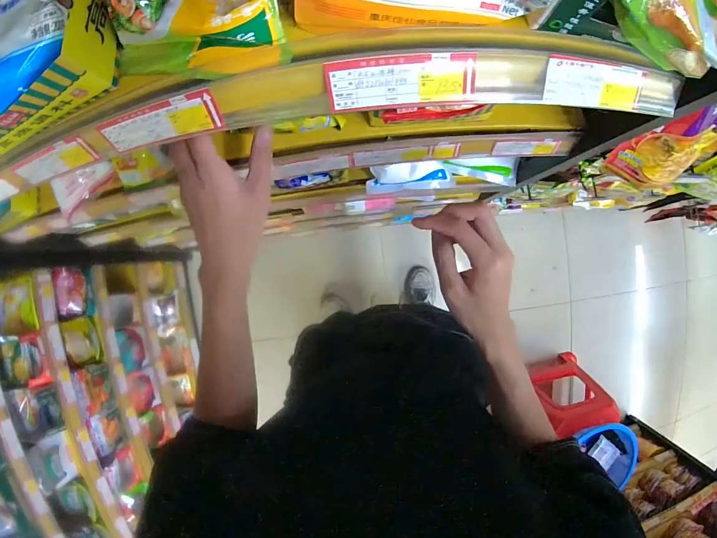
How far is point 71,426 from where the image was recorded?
649 millimetres

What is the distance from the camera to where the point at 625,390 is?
1.551m

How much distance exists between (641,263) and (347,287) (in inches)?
53.60

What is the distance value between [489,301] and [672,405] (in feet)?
7.017

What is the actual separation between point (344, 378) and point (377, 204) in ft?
1.437

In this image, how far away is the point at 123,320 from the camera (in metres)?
0.994

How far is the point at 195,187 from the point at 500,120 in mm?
330

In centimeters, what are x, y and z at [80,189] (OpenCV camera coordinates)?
(-34.7, -10.4, 37.9)

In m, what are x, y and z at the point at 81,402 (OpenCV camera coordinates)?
(-0.691, 0.329, 0.727)

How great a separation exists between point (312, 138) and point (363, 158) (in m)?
0.070

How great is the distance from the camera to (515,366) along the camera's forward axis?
381 millimetres

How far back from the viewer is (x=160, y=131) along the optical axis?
0.773ft

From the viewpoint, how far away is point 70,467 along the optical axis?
0.613 meters

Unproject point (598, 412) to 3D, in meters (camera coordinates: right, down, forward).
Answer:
(0.868, 0.503, 1.106)

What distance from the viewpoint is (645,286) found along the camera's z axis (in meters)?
1.432

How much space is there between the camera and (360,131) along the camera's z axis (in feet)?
1.299

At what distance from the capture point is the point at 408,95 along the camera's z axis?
0.752 feet
